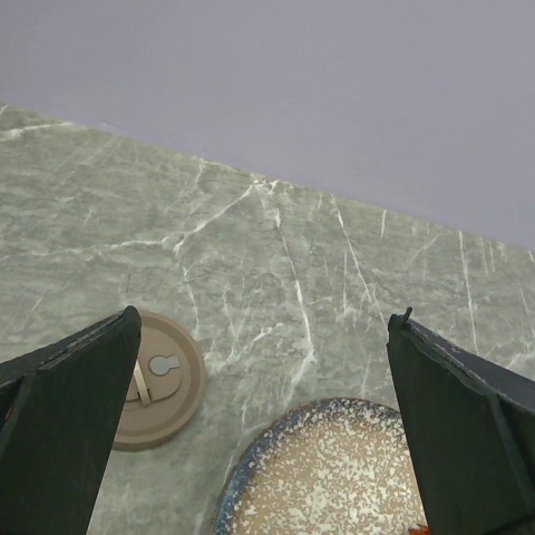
[request] If this photo were mirrored left to right, would the brown lid end up on the right half?
[reply] yes
[request] In a list sorted by decreasing x-coordinate, would an object exactly at the image centre come after or before the brown lid?
[reply] before
